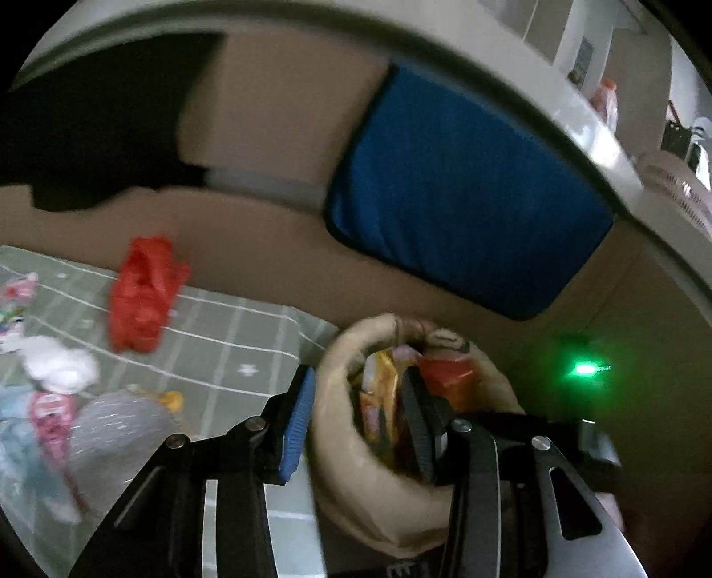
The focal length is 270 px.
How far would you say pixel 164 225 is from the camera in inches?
8.62

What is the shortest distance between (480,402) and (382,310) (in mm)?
157

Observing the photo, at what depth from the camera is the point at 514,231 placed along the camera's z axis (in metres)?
0.259

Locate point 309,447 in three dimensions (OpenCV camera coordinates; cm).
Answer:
(-3.9, 12.0, 19.8)

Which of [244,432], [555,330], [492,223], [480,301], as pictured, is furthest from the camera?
[555,330]

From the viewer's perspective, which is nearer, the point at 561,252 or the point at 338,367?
the point at 338,367

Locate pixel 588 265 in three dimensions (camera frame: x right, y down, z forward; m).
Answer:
(0.351, -0.053, 0.301)

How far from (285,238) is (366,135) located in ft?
0.398

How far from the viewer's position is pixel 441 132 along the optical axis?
19.2 cm

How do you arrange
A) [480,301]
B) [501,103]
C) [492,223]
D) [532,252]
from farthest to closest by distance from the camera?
[480,301]
[532,252]
[492,223]
[501,103]

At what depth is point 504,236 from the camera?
26.3cm

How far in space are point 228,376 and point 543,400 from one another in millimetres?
473

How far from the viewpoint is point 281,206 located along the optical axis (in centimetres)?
23.2

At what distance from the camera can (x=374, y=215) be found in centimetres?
23.6

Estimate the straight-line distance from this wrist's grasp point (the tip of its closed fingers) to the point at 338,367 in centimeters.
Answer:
10.2

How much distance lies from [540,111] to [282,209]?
261mm

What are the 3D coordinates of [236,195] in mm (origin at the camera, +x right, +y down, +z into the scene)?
(-111, -96, 223)

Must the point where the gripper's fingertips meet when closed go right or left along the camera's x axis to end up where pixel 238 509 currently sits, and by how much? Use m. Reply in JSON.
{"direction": "left", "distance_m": 0.026}

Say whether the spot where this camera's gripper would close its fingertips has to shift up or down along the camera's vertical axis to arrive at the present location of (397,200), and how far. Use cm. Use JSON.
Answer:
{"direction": "up", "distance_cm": 12.3}

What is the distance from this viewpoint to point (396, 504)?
15.3 cm

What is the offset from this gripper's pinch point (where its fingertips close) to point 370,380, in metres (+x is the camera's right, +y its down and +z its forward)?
(0.012, 0.035, 0.101)

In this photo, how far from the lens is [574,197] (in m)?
0.234

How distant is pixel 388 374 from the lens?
0.762 ft

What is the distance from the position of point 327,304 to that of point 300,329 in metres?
0.042

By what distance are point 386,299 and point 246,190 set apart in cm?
18.9

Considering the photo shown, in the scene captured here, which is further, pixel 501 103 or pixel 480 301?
pixel 480 301

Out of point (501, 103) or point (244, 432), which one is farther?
point (501, 103)
